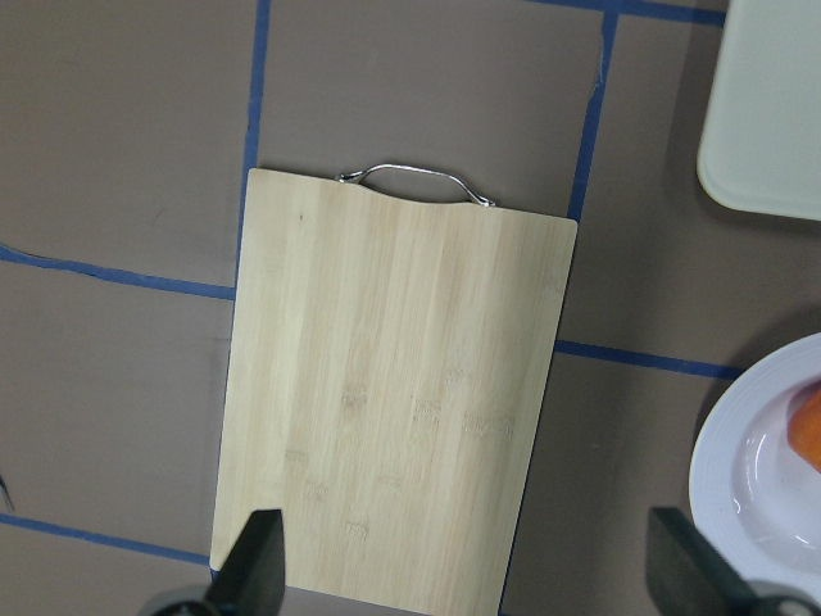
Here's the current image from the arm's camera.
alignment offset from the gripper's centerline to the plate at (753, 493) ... 24 centimeters to the right, 11 centimeters down
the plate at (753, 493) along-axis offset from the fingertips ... 27 centimeters
